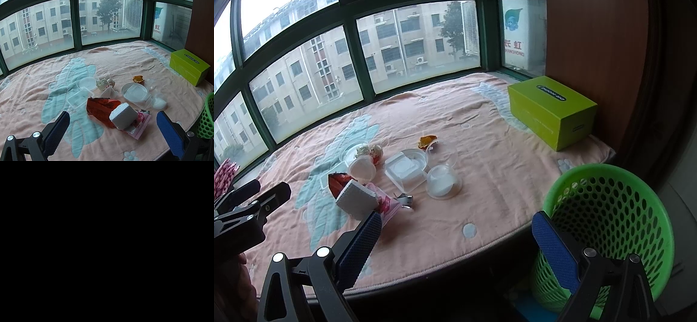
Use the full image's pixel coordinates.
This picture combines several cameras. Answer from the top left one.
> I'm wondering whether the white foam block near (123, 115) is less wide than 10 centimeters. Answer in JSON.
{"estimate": true}
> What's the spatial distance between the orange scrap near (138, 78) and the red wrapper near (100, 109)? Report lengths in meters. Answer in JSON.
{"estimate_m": 0.232}
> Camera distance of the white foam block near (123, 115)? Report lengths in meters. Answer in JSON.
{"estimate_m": 0.241}
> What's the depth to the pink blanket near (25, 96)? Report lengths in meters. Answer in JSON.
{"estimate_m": 0.364}
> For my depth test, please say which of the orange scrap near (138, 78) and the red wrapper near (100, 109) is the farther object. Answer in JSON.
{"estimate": "orange scrap"}
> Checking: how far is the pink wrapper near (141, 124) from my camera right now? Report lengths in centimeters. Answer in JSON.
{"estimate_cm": 26.1}
